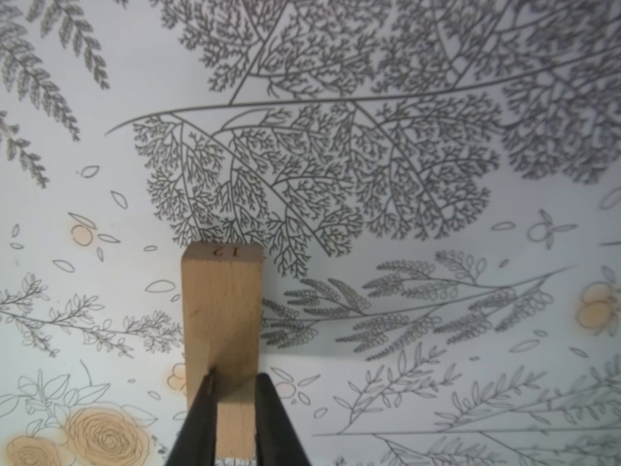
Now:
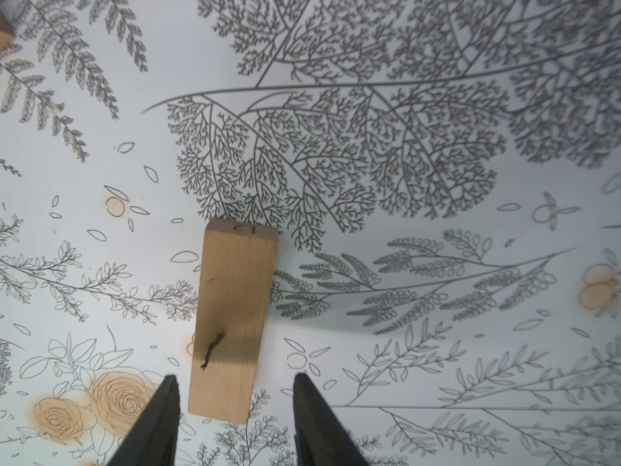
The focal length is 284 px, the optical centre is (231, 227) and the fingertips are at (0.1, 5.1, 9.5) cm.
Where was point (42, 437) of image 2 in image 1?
out of view
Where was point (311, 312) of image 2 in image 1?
[298, 340]
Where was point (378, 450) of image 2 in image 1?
out of view
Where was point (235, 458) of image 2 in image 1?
out of view
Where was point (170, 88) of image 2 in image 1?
[135, 107]
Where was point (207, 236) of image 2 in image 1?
[184, 264]
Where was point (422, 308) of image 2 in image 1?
[415, 333]
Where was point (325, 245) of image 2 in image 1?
[310, 270]
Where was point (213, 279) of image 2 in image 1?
[197, 310]
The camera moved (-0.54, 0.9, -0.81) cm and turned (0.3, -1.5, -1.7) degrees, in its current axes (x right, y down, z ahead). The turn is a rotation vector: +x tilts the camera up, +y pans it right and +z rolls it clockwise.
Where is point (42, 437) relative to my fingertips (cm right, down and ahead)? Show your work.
Match in image 1: out of view, so can't triangulate
Depth by eye ≈ 15.1 cm
Right of the camera ≈ -10.2 cm
Down from the camera ≈ 10.5 cm
Offset = (right, down, depth) - fingertips = (-10.2, 10.5, 15.1) - (0.1, 5.1, 9.5) = (-10.3, 5.4, 5.6) cm
If I closed now, would that point be between the fingertips? no
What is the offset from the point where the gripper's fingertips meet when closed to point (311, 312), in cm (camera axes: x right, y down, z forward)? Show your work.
Match in image 1: (298, 340)
Lens distortion: small
Without the rotation = (298, 340) rotated by (-0.3, 1.5, 1.7) degrees = (303, 345)
Disparity in y = 345 - 312 = 33 px
Pixels from centre = 345 - 227 = 118 px
Depth = (focal length * move down - pixels from centre * move ahead) / disparity = (284 * 0.9 - 118 * (-0.81)) / 33 = (255.6 - (-95.58)) / 33 = 351.18 / 33 = 10.6 cm
Right of the camera ≈ 3.0 cm
Down from the camera ≈ 3.0 cm
Offset = (right, down, depth) - fingertips = (3.0, 3.0, 10.6) - (0.1, 5.1, 9.5) = (2.9, -2.1, 1.1) cm
If I closed now, would that point be between the fingertips? no
